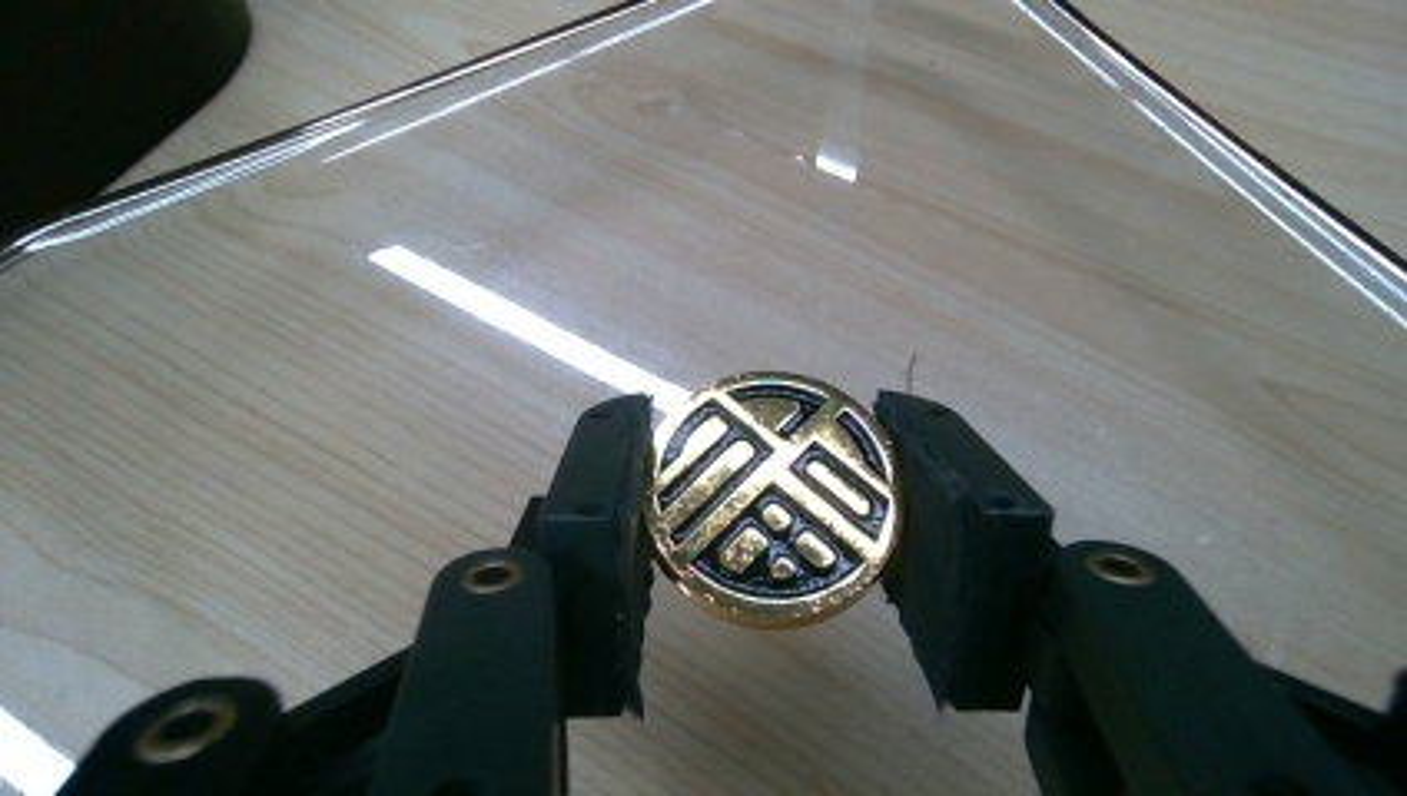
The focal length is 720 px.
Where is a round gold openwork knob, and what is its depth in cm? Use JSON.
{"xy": [774, 492], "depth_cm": 8.8}
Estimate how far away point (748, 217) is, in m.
0.176
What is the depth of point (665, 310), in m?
0.165
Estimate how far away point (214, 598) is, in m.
0.139
